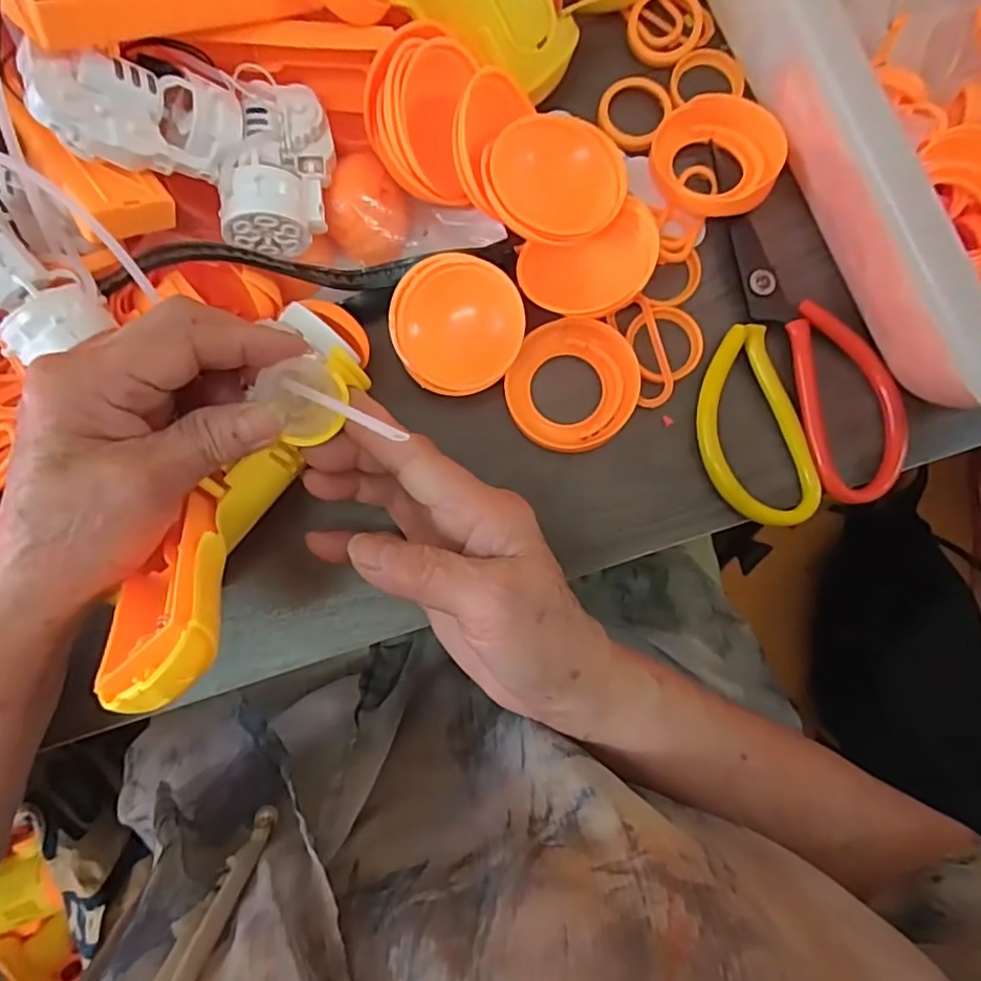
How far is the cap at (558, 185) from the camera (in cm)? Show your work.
Opposite edges: (488, 177), (627, 177)
True span: about 5.8 cm
Apparent span = 627 - 488 = 139 px
Focal length: about 610 px
Depth = focal length * true span / apparent span = 610 * 5.8 / 139 = 25.5 cm
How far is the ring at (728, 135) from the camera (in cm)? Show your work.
Opposite edges: (649, 155), (787, 155)
True span: about 6.4 cm
Apparent span = 787 - 649 = 138 px
Depth = focal length * true span / apparent span = 610 * 6.4 / 138 = 28.3 cm
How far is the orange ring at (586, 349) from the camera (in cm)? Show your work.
Opposite edges: (504, 385), (640, 385)
True span: about 6.1 cm
Apparent span = 640 - 504 = 136 px
Depth = focal length * true span / apparent span = 610 * 6.1 / 136 = 27.4 cm
